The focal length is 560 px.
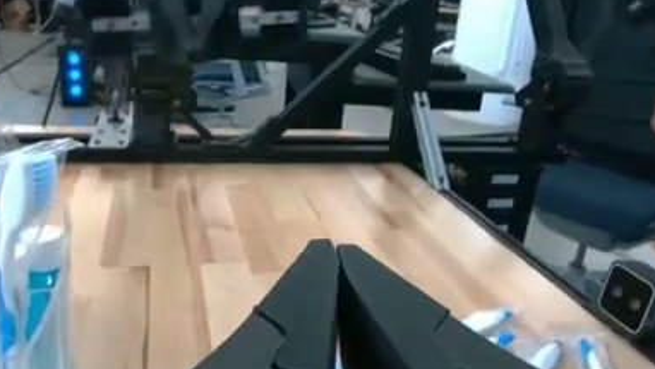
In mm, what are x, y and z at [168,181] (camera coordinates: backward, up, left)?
(-567, 4, 166)

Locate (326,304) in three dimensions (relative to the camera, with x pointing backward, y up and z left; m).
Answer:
(-0.079, -0.017, 0.000)

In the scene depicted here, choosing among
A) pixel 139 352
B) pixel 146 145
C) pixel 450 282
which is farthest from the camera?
pixel 146 145

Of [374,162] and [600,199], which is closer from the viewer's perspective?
[374,162]

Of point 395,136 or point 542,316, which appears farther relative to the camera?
point 395,136

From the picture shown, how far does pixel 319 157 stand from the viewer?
670 mm

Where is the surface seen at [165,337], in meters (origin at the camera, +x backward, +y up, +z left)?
(-0.348, -0.097, 0.103)

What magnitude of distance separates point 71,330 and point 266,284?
14.1 cm

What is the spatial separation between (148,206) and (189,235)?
0.228 ft

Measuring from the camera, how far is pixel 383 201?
58.1 cm

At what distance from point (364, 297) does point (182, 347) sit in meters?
0.290

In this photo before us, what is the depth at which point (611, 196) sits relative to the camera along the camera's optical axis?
4.220 feet

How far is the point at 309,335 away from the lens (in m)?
0.069

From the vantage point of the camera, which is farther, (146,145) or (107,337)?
(146,145)

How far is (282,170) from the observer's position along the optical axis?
63.5 centimetres

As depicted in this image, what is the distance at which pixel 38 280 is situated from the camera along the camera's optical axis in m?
0.265

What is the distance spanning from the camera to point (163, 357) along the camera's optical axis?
332 millimetres

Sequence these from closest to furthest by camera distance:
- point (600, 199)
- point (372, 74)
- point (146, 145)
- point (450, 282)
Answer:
point (450, 282) < point (146, 145) < point (372, 74) < point (600, 199)

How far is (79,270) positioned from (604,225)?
116.4cm

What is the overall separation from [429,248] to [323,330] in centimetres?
43.9

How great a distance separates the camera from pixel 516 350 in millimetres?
379

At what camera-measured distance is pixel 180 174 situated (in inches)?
23.26

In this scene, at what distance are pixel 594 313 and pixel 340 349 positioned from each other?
0.396m
